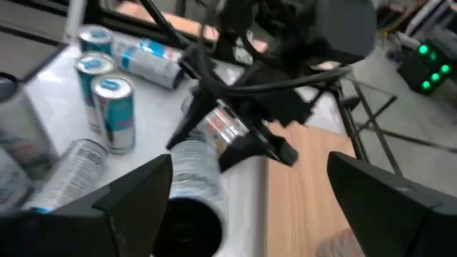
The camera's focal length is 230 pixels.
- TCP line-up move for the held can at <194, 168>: Left 1.5 in / down 1.6 in.
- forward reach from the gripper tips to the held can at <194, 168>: 2.7 in.
